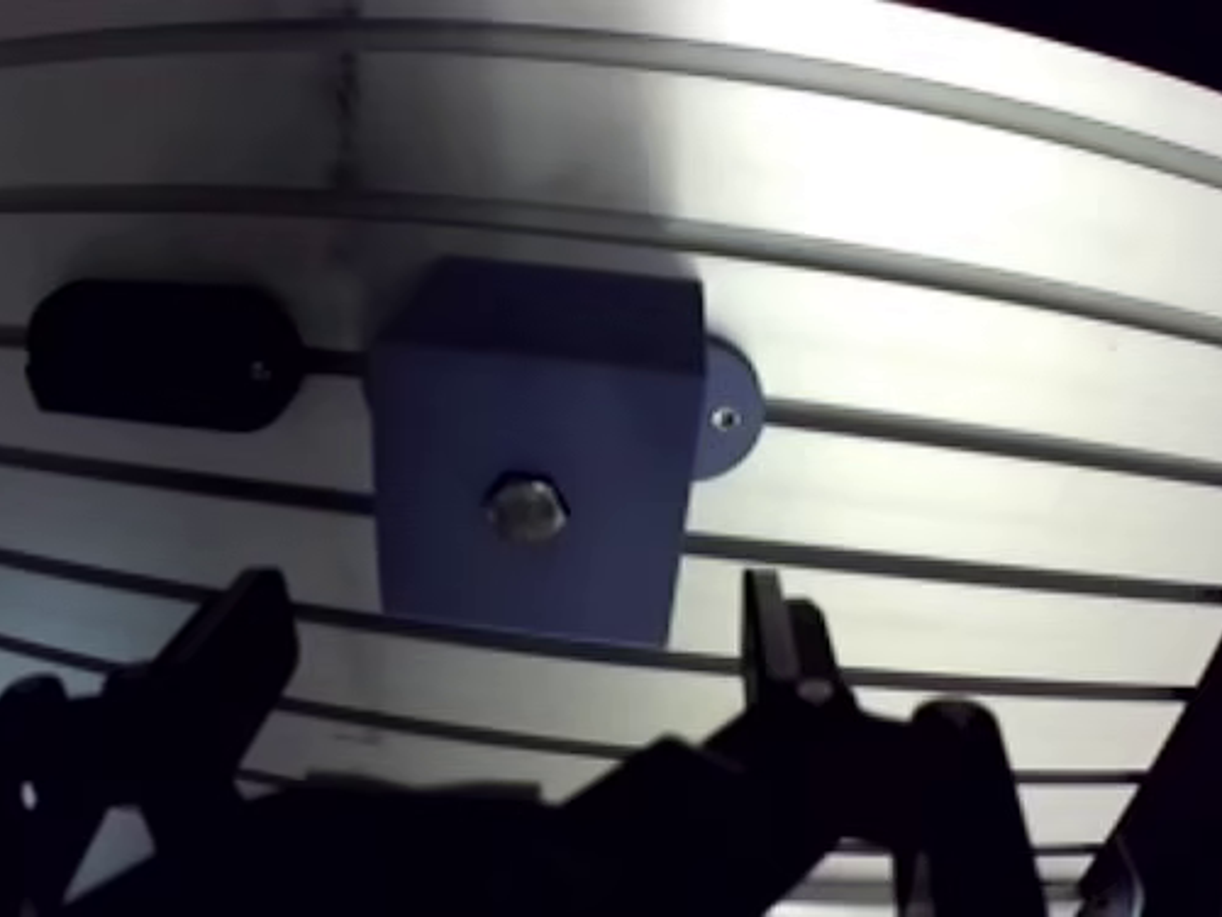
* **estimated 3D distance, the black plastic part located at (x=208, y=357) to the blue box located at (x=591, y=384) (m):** 0.137
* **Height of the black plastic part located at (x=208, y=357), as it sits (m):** 0.017
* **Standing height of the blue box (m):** 0.071
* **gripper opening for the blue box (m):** 0.073
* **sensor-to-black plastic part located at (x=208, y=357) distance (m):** 0.256
